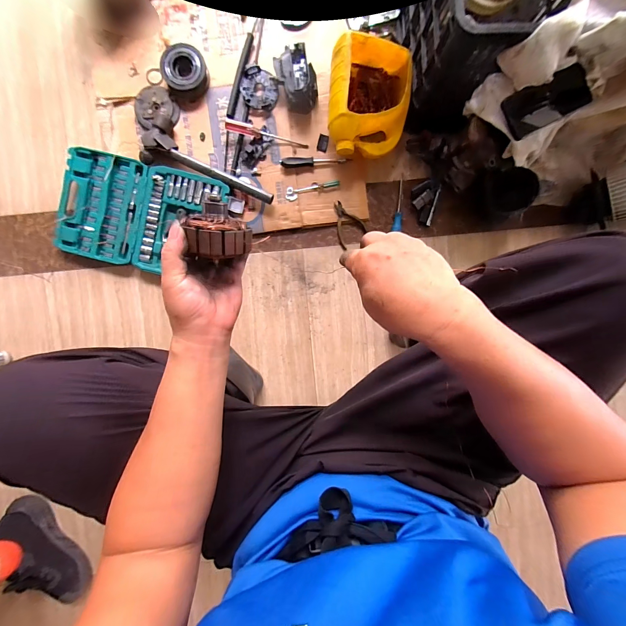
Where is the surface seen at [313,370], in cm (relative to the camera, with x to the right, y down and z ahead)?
(0.3, 15.1, 75.1)

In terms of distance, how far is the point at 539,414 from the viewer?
0.750 feet

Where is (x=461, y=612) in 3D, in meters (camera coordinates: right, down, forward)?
(0.093, 0.187, 0.178)

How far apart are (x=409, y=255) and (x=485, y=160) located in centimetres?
54.8

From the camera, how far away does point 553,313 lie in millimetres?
289

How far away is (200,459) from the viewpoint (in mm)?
291

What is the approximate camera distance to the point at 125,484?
285mm

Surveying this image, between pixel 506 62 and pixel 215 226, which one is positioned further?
pixel 506 62

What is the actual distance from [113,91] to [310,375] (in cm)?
86.4

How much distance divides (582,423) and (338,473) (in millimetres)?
241

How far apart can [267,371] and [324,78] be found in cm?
73.9

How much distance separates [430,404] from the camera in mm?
366

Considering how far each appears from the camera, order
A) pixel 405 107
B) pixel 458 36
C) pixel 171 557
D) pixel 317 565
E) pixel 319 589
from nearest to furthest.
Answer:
pixel 319 589 < pixel 317 565 < pixel 171 557 < pixel 458 36 < pixel 405 107

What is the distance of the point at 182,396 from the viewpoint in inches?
11.39

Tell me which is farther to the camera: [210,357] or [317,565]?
[210,357]

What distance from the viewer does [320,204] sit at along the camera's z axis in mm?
714

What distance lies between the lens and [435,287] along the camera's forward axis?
223 millimetres

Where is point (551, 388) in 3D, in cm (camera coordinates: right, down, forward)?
(19.1, 6.0, 22.8)

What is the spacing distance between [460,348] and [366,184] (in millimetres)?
620

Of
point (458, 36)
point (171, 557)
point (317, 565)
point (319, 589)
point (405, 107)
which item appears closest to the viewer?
point (319, 589)

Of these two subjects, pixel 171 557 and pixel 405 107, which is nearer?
pixel 171 557

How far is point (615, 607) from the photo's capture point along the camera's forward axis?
0.168 meters

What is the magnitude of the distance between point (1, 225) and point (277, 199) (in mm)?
717
